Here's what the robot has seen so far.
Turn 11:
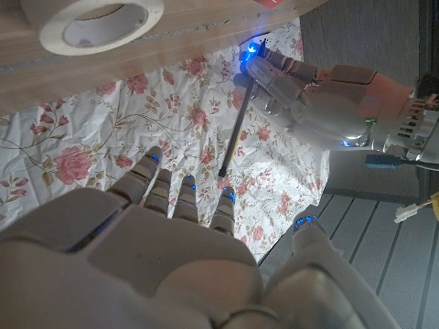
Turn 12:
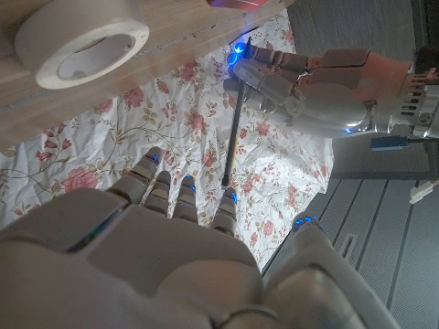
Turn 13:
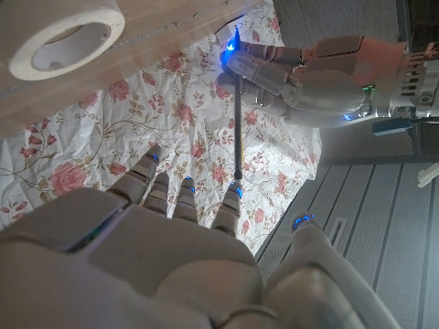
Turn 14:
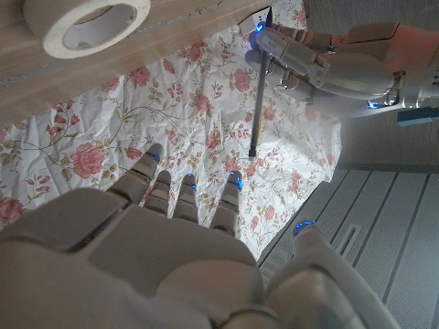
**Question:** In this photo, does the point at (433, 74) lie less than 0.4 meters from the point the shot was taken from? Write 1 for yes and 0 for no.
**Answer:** 1

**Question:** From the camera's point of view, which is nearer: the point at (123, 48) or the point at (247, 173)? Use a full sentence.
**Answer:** Between the point at (123, 48) and the point at (247, 173), the one that comes first in depth is the point at (123, 48).

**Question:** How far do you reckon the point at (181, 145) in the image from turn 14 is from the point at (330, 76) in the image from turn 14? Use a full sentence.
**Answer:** The straight-line distance between the point at (181, 145) in the image from turn 14 and the point at (330, 76) in the image from turn 14 is 0.53 meters.

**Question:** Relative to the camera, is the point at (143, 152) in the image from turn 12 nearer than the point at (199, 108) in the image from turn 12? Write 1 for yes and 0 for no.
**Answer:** 1

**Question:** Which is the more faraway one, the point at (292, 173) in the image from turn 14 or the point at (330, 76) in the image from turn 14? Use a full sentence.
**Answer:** When the point at (292, 173) in the image from turn 14 and the point at (330, 76) in the image from turn 14 are compared by camera distance, the farther is the point at (292, 173) in the image from turn 14.

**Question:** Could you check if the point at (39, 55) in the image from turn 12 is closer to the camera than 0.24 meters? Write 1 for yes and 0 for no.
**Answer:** 1

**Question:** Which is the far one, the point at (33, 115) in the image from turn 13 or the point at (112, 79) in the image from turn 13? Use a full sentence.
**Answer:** In terms of distance to the camera, between the point at (33, 115) in the image from turn 13 and the point at (112, 79) in the image from turn 13 the larger belongs to the point at (112, 79) in the image from turn 13.

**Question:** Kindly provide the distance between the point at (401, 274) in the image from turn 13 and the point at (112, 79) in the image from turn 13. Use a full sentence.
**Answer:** Taking depth into account, the point at (401, 274) in the image from turn 13 and the point at (112, 79) in the image from turn 13 are 1.69 meters apart.

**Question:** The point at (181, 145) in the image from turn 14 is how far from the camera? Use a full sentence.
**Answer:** The estimated depth of the point at (181, 145) in the image from turn 14 from the camera is 0.67 meters.

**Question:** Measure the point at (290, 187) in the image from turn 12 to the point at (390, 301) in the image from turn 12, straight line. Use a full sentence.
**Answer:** As the crow flies, the point at (290, 187) in the image from turn 12 to the point at (390, 301) in the image from turn 12 is 0.90 meters.

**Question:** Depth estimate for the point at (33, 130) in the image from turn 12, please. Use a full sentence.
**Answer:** Along the camera's viewing axis, the point at (33, 130) in the image from turn 12 is 0.40 meters out.

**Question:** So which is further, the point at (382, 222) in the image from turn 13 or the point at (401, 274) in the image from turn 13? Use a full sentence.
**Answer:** Comparing how far the point at (382, 222) in the image from turn 13 and the point at (401, 274) in the image from turn 13 are from the camera, the farther is the point at (382, 222) in the image from turn 13.

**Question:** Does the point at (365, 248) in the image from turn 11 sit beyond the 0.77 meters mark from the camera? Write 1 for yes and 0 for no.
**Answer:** 1

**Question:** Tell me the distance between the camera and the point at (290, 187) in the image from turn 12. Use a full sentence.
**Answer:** The distance from the camera to the point at (290, 187) in the image from turn 12 is 1.01 meters.

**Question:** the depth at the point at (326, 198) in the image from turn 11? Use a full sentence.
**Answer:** The estimated depth of the point at (326, 198) in the image from turn 11 from the camera is 2.26 meters.

